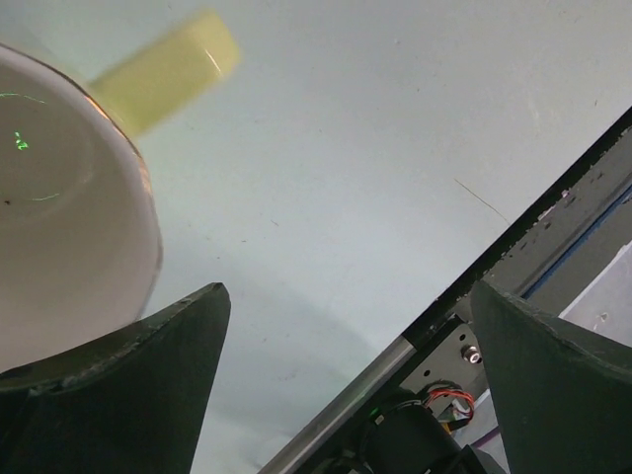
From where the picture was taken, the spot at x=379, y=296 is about 29 cm away.
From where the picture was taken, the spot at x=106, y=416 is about 8 cm away.
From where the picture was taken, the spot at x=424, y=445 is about 29 cm away.
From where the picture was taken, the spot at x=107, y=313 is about 22 cm away.
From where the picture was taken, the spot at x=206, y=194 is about 22 cm away.
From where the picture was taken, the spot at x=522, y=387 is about 10 cm away.
